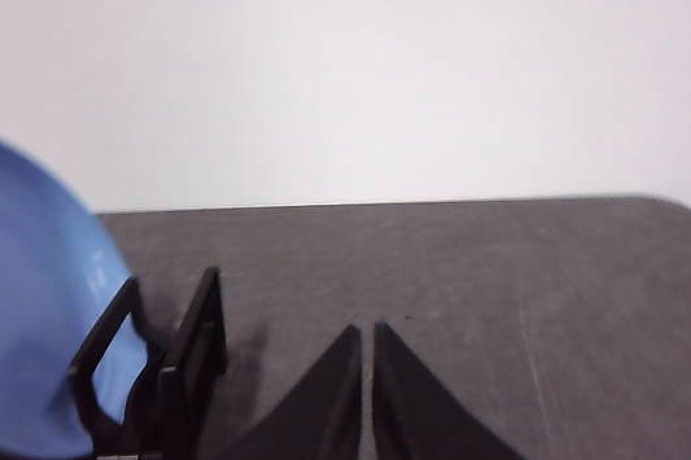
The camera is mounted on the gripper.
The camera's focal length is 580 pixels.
(1) After a 10 cm push forward along its pointing axis, is the end effector still shy of the blue plate located at x=17, y=297? Return a boolean.
Solution: true
(2) Left/right offset of the blue plate located at x=17, y=297 with respect to the end effector, in cm?
Solution: left: 20.5 cm
